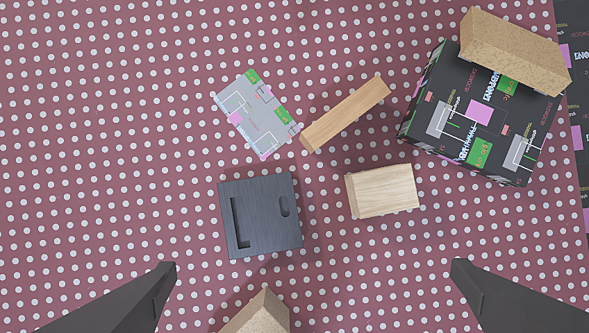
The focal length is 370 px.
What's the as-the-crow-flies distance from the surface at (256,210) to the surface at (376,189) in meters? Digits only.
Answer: 0.12
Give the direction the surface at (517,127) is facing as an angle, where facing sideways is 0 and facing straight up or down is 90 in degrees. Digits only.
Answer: 90
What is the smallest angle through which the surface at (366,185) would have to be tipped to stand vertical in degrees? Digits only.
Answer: 90
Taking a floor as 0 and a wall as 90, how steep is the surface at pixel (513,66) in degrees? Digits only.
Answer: 51
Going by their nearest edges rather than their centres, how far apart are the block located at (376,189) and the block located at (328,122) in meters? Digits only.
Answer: 0.04
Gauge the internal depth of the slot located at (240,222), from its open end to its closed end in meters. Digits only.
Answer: 0.01
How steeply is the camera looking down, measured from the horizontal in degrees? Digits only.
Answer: 88
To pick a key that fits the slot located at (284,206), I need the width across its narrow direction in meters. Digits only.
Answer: 0.01
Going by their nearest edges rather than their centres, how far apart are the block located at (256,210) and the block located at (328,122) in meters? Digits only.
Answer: 0.03
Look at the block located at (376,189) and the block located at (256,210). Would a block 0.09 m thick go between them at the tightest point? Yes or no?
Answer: no
